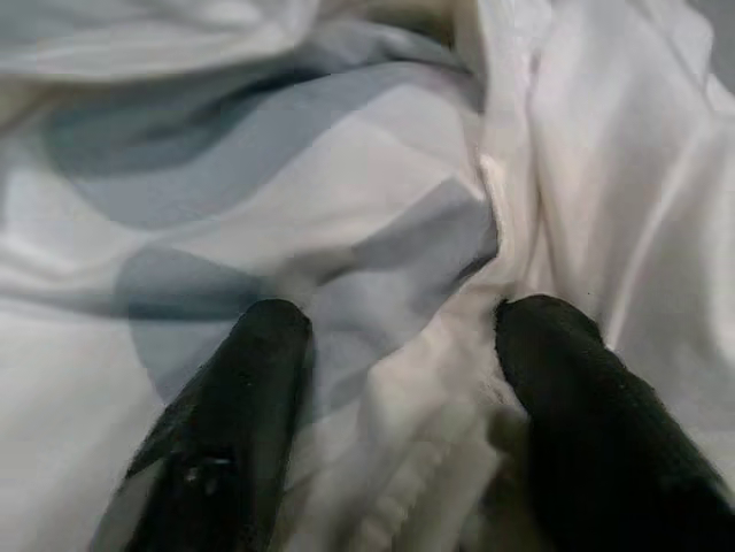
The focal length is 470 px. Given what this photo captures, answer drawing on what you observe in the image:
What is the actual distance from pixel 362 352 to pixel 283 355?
1.8cm

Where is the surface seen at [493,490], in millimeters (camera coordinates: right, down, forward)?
(23, 39, 83)

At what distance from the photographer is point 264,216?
96mm

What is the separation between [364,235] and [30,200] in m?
0.07

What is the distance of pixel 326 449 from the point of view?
89 millimetres

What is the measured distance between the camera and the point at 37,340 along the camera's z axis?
87 mm

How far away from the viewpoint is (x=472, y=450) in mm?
85

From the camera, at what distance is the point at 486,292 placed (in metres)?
0.11

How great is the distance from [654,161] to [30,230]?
128 mm

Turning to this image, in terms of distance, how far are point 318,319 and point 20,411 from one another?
0.06 m

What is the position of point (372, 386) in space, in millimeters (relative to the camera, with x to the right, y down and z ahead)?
(1, 23, 92)

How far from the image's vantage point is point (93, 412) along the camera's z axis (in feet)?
0.28

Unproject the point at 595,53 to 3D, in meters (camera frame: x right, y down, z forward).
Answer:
(0.053, -0.050, 0.107)

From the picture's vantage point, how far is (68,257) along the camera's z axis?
9.0 centimetres

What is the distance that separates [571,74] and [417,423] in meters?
0.09

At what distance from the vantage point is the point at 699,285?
3.37 inches

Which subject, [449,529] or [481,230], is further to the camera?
[481,230]

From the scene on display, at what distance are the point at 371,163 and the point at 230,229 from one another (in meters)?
0.03

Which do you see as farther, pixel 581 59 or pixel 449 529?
pixel 581 59

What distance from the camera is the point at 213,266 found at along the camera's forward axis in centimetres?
9.4
